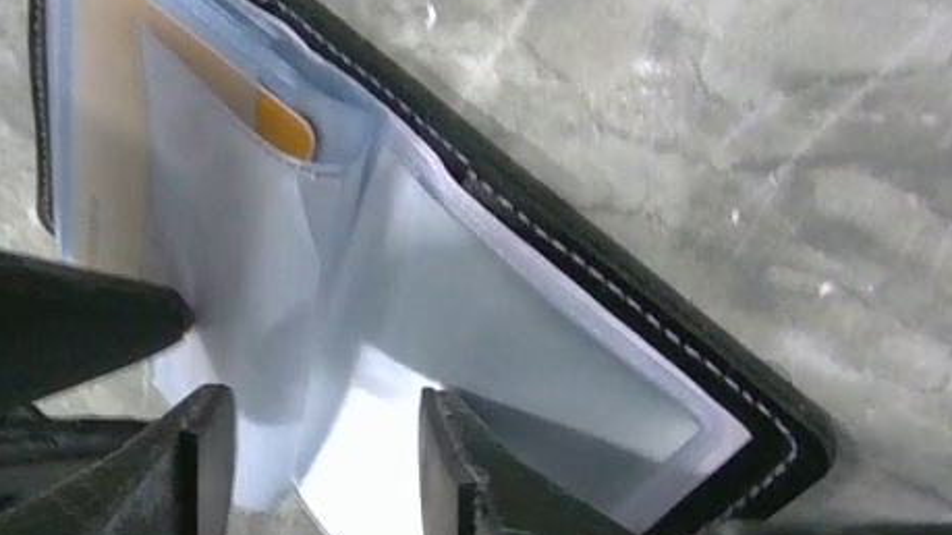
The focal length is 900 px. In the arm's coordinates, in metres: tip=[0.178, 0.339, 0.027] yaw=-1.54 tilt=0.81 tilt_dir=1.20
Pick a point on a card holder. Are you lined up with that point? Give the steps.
Card holder: pixel (476, 293)
Spot straight below the gripper: (378, 373)
Offset right in the image ≈ 0.019 m
Offset up in the image ≈ 0.024 m
Image right, in the arm's axes = (cos(yaw), sin(yaw)) = (cos(-1.54), sin(-1.54)) = (0.031, -1.000)
Image up, in the arm's axes = (-sin(yaw), cos(yaw)) = (1.000, 0.031)
Move = offset right * image right + offset up * image up = 0.019 * (0.031, -1.000) + 0.024 * (1.000, 0.031) = (0.025, -0.018) m
New position = tip + move = (0.178, 0.339) + (0.025, -0.018) = (0.203, 0.321) m
Length of the move = sqrt(0.025^2 + (-0.018)^2) = 0.031 m
Lined up (within 0.02 m)? 0.031 >= 0.02, so no
